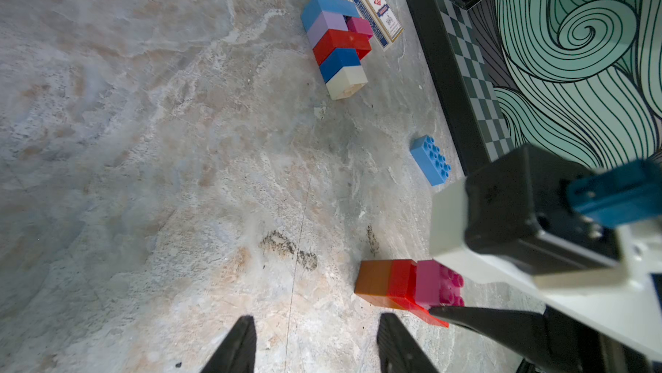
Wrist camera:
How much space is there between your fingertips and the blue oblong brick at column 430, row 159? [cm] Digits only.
30.7
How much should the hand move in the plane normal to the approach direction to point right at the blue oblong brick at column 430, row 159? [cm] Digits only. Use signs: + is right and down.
(16.0, 3.7)
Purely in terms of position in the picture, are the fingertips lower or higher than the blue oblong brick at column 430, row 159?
lower
